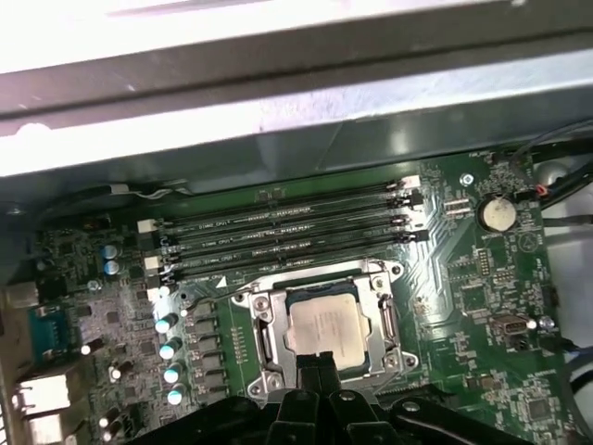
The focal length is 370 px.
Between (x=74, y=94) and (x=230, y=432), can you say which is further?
(x=230, y=432)

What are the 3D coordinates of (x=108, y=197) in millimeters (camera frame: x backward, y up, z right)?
(-181, 15, -92)

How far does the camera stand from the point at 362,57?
0.223 feet

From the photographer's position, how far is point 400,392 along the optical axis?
0.219 m

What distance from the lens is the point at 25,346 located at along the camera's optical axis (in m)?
0.194

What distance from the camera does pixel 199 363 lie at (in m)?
0.214

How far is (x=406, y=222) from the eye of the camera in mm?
214

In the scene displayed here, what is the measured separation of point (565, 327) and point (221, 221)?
0.232 metres

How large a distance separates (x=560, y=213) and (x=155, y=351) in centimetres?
27.1

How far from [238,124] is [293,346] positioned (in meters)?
0.168

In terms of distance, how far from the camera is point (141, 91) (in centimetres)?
6.7

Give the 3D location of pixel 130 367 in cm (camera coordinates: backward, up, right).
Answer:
(-21.2, -8.2, -9.5)

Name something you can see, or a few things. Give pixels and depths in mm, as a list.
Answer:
- thin silver metal cpu cover (384, 320): 214 mm

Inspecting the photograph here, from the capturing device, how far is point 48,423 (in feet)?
0.606

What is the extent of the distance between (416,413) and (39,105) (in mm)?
117

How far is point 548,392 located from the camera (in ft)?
0.734

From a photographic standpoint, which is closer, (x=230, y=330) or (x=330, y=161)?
(x=330, y=161)

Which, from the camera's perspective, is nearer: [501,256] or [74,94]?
[74,94]
